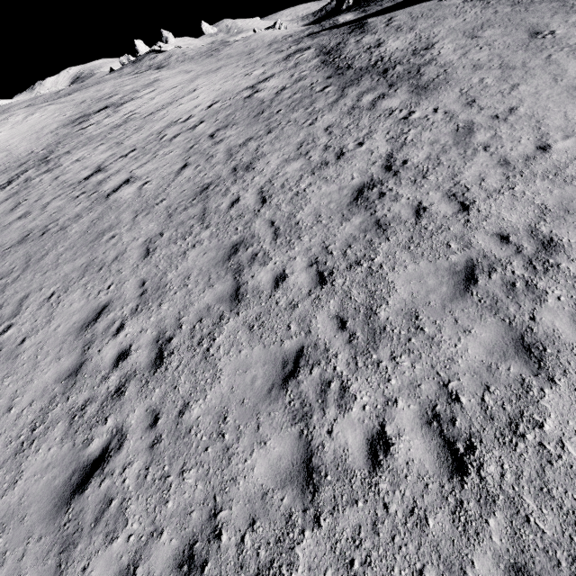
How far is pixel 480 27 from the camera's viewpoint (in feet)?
49.6

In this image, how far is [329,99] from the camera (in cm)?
1369

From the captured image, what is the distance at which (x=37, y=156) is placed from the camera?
723 inches

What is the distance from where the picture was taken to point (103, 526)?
4.57m

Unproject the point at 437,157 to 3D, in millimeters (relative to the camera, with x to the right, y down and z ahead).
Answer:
(4626, -4042, 8891)

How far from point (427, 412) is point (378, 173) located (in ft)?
23.7

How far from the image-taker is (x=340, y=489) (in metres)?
4.18

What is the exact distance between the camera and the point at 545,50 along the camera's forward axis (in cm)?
1170

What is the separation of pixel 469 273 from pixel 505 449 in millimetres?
3339

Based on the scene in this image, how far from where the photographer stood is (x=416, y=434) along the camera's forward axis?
4426 mm

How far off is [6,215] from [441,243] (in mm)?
18308

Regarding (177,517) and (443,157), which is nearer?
(177,517)

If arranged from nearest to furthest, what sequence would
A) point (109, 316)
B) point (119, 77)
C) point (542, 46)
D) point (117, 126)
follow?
point (109, 316)
point (542, 46)
point (117, 126)
point (119, 77)

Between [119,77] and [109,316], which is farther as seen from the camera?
[119,77]

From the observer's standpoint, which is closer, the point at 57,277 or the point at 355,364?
the point at 355,364

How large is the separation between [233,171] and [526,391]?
11.0 meters

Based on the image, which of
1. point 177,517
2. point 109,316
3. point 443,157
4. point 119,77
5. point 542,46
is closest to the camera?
point 177,517

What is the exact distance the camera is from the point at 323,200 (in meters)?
8.84

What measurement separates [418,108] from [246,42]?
3398cm

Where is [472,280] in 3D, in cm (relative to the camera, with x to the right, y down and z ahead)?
(380, -16, 591)

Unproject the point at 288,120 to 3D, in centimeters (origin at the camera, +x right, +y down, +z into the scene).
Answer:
(2, -773, 1327)

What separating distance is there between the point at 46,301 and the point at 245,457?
810cm

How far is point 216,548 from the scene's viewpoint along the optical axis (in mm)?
4043
